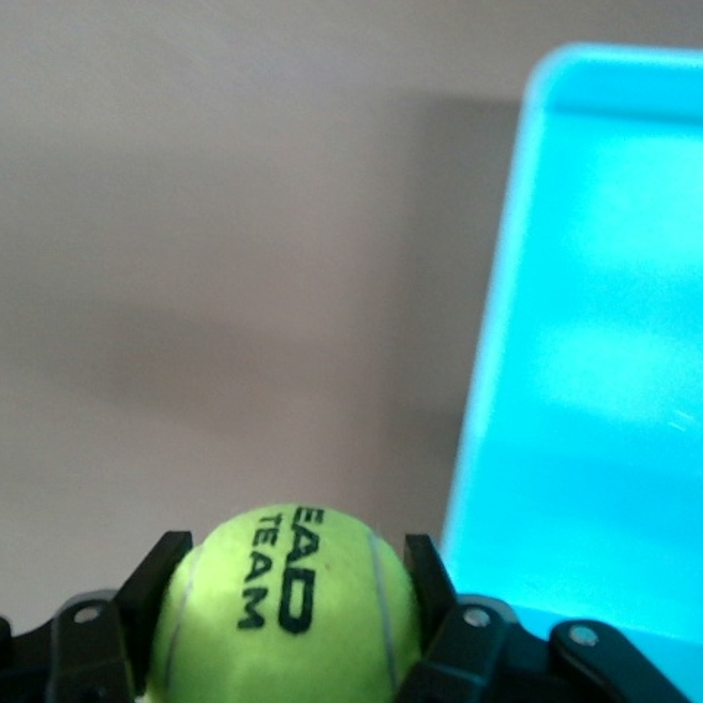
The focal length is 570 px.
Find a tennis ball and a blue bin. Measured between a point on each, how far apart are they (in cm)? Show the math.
Tennis ball: at (292, 607), depth ≈ 11.0 cm
Blue bin: at (630, 484), depth ≈ 32.7 cm
Offset across the image ≈ 18.0 cm
Depth offset = 32.7 − 11.0 = 21.7 cm
Total distance = √(offset across the image² + depth offset²) = √(18.0² + 21.7²) = 28.2 cm
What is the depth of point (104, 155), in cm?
31.4
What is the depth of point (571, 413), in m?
0.32
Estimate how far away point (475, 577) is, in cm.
37.0
